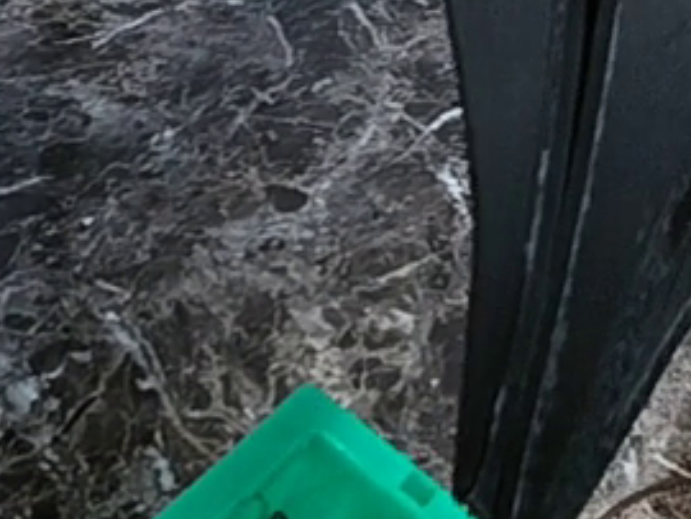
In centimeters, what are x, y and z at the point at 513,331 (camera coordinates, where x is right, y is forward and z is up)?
(1.8, 9.5, -0.8)

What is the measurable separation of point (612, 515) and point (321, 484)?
14.2 cm

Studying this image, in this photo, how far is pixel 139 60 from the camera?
0.379 meters

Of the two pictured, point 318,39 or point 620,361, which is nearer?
point 620,361

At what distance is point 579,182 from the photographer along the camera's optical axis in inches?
3.55

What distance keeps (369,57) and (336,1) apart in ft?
0.168

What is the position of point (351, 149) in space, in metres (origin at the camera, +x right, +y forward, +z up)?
(0.003, 0.376, 0.047)

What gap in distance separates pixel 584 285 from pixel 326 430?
10.5 cm

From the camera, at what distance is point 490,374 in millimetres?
97

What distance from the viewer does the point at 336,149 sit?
0.373 metres

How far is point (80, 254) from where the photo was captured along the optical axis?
299 mm

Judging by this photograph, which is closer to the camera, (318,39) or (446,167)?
(446,167)

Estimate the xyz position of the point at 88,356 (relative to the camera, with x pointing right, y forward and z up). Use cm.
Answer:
(-8.2, 27.2, -3.1)

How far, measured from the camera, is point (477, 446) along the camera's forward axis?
98 millimetres

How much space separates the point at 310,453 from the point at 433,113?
252mm

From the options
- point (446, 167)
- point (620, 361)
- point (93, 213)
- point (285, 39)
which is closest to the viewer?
point (620, 361)

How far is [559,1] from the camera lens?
0.091 metres

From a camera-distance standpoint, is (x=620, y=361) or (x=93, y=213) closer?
(x=620, y=361)

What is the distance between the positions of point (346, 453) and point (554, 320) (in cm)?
10.0

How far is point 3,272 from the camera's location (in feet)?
0.932

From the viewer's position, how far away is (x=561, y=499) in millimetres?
98

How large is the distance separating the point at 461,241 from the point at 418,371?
72 mm

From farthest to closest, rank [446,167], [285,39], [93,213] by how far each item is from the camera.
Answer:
[285,39] > [446,167] > [93,213]
